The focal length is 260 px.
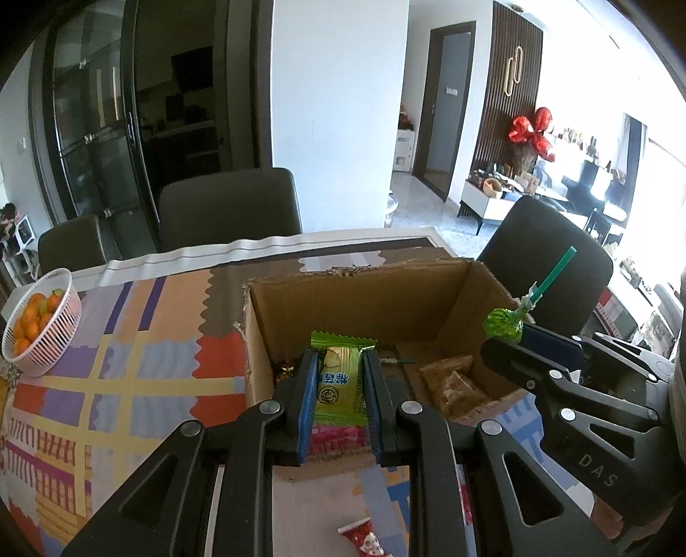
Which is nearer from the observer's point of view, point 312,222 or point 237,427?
point 237,427

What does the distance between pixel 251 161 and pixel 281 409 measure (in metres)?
1.425

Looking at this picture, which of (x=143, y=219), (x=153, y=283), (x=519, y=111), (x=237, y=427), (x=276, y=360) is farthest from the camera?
(x=519, y=111)

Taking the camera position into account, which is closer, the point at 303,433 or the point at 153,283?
the point at 303,433

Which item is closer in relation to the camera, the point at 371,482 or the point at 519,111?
the point at 371,482

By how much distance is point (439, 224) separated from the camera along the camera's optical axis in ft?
7.350

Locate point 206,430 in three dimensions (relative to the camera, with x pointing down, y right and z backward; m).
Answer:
(0.043, -0.041, -0.065)

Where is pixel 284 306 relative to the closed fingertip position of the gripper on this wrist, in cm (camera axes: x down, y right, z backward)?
(-2.1, -5.0, -10.6)

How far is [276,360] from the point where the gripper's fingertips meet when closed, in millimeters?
183

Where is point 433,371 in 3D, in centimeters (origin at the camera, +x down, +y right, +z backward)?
(9.4, 10.9, -28.5)

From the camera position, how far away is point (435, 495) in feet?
0.143

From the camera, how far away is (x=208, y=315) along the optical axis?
1.239 feet

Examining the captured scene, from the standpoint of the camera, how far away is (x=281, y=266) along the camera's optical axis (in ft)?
1.558

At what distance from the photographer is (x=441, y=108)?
257.3 cm

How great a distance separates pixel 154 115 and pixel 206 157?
3.615ft

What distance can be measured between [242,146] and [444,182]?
2682 millimetres

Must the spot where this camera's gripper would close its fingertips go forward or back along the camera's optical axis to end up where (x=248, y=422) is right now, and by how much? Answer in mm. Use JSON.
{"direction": "back", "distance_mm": 61}

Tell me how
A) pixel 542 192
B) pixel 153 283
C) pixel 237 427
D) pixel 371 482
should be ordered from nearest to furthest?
pixel 237 427
pixel 371 482
pixel 153 283
pixel 542 192

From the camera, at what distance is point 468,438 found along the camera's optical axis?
2.55 inches

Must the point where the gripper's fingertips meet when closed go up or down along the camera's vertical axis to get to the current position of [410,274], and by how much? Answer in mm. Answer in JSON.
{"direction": "up", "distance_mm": 51}

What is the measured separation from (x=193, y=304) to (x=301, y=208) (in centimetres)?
101.9

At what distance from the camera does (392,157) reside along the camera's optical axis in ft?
3.942

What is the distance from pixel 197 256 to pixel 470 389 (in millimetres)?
531

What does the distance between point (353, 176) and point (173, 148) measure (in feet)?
8.477

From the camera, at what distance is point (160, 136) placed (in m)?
2.181

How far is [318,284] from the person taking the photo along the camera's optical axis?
0.227 metres

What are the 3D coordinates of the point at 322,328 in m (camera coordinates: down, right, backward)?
(0.039, -0.018, -0.273)
